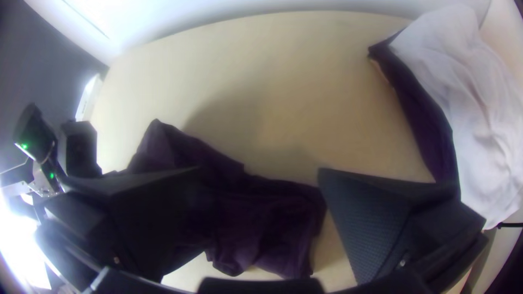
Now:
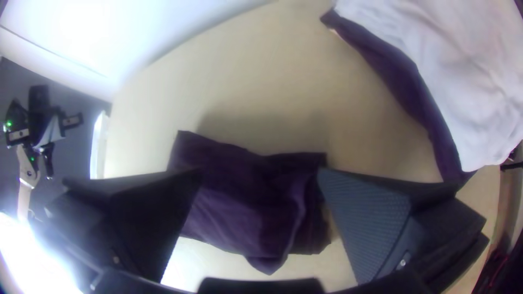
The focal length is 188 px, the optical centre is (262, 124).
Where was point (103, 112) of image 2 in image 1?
[97, 75]
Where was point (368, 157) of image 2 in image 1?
hidden
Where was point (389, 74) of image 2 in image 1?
[421, 129]
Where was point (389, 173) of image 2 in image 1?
hidden
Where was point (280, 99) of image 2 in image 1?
[302, 122]
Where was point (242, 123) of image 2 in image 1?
[253, 137]
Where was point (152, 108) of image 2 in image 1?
[150, 87]
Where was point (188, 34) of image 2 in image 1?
[206, 17]
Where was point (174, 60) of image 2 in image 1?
[186, 42]
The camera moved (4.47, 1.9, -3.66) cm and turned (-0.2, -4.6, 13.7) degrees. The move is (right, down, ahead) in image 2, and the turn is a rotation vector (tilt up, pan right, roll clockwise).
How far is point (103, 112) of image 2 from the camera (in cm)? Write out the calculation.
Same point in image 1: (97, 75)
Lens distortion: too large to triangulate
Estimated depth ≈ 66.6 cm
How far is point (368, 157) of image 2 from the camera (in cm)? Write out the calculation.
Same point in image 1: hidden, so can't triangulate
Estimated depth ≈ 20.8 cm
